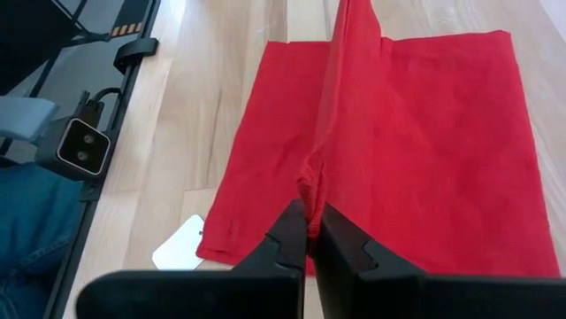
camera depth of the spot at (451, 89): 23.2 cm
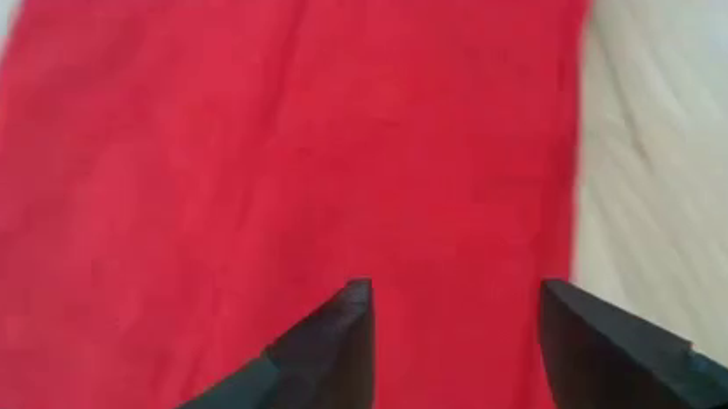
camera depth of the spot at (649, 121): 21.0 cm
